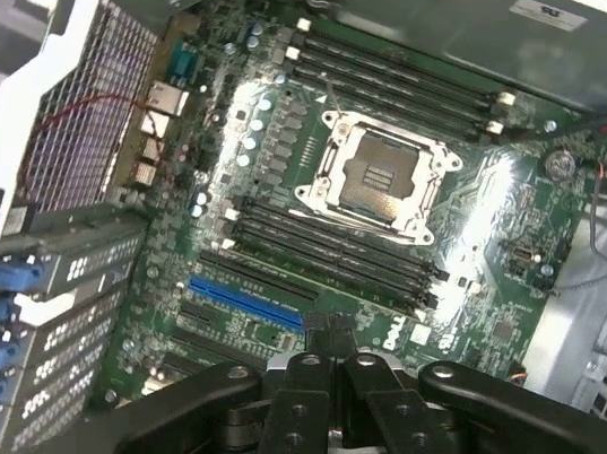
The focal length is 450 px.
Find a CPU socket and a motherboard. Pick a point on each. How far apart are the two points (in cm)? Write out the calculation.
CPU socket: at (379, 176), depth ≈ 31.2 cm
Motherboard: at (328, 168), depth ≈ 31.2 cm
Offset across the image ≈ 3.6 cm
Depth offset = 31.2 - 31.2 = 0.0 cm
Total distance = √(offset across the image² + depth offset²) = √(3.6² + 0.0²) = 3.6 cm
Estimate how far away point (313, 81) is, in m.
0.31
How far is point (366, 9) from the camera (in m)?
0.27
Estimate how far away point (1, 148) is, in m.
0.17
